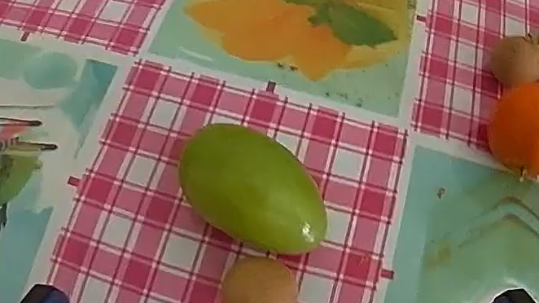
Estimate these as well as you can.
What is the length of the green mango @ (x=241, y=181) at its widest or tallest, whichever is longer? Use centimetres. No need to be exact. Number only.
6

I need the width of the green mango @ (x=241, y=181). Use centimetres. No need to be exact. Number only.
3

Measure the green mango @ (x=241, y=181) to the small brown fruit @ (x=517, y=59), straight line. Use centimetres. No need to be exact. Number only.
13

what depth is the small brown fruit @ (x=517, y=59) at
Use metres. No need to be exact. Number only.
0.20

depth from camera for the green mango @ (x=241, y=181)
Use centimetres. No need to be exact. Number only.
16

